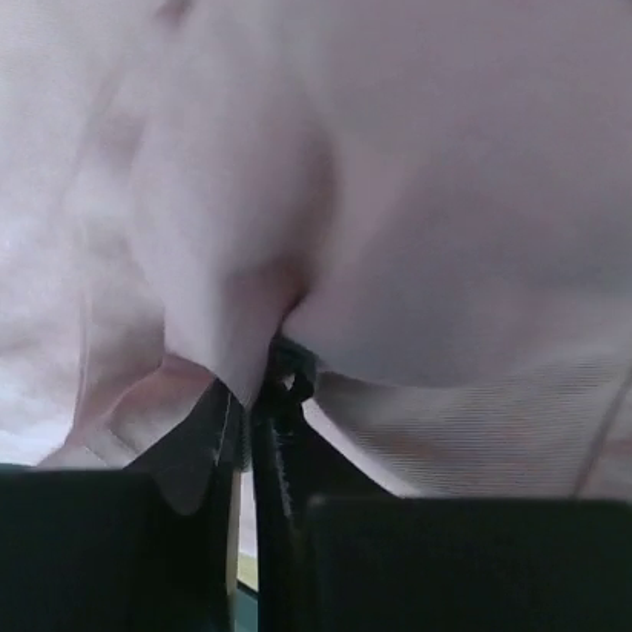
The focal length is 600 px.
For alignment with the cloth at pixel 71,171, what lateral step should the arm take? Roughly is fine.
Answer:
left 4 centimeters
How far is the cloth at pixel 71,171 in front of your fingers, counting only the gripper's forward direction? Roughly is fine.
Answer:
3 centimeters
